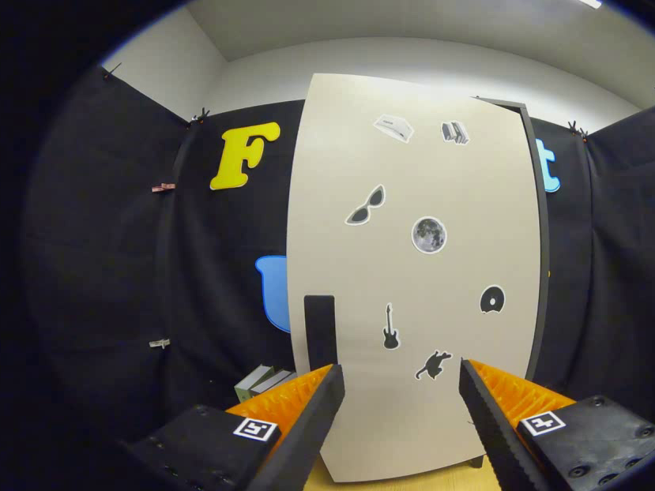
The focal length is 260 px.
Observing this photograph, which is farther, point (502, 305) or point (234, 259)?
point (234, 259)

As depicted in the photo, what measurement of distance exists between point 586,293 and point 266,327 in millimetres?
1376

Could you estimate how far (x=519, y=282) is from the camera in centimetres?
29.3

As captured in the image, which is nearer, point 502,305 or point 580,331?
point 502,305

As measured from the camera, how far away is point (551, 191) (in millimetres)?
790

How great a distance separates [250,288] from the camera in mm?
820

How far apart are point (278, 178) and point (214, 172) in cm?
30.1

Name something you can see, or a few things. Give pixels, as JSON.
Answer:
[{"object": "cabinet door", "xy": [416, 277]}]

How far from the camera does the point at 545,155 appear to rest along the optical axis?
798 mm

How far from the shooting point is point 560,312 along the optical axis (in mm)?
755

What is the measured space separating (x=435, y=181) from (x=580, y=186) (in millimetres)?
1142

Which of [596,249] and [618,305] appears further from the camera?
[596,249]

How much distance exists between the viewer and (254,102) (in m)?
1.018

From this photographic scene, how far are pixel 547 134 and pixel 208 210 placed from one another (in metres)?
1.544

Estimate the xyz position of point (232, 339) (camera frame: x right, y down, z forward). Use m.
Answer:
(-0.352, 0.360, 0.812)

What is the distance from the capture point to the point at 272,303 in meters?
0.795

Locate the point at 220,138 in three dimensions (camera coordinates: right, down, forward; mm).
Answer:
(-474, -495, 931)

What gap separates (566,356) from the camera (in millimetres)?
723
